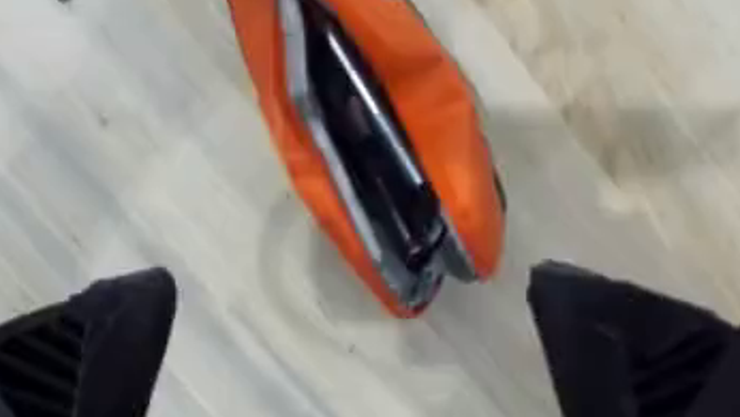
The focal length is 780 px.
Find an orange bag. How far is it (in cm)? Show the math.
Location: (364, 90)
Endpoints: (268, 123), (433, 36)
Span in pixels = √((433 − 268)² + (123 − 36)²) = 187 px
Actual span ≈ 9.7 cm
Distance = focal length × actual span ÷ span in pixels = 780 × 9.7 ÷ 187 = 40.5 cm
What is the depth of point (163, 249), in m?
0.478
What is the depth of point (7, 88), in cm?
46.7
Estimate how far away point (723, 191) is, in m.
0.443
